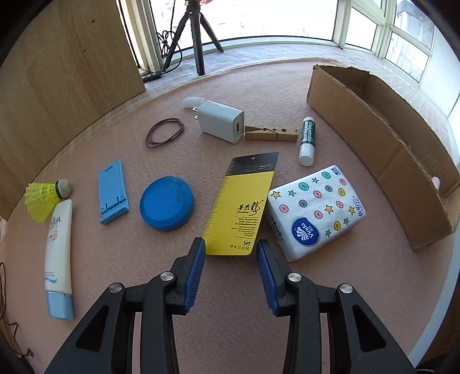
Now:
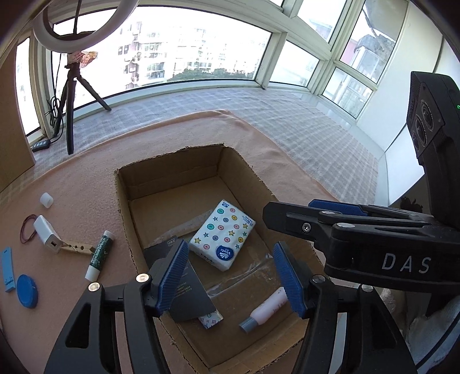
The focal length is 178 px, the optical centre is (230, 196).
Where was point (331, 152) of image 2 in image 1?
[415, 105]
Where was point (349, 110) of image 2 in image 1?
[411, 73]
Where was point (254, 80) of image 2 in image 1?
[332, 40]
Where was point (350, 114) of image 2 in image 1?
[413, 78]
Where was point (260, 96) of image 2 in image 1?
[344, 54]
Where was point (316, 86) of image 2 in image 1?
[379, 50]
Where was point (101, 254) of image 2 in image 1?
[313, 135]
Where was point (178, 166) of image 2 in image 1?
[346, 80]
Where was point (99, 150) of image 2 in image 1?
[242, 71]
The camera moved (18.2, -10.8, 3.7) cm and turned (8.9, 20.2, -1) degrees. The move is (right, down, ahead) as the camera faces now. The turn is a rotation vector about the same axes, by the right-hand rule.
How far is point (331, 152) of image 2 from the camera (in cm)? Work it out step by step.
In image 1: (415, 105)
Lens distortion: too large to triangulate
Estimated depth ≈ 51.2 cm
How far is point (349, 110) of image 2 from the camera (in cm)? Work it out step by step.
In image 1: (411, 73)
Lens distortion: too large to triangulate
Estimated depth ≈ 107.3 cm
